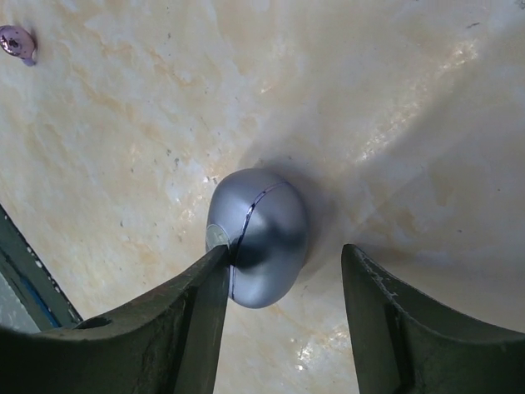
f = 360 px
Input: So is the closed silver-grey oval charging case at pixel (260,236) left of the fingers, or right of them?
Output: left
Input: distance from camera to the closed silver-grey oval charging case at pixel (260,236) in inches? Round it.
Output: approximately 6 in
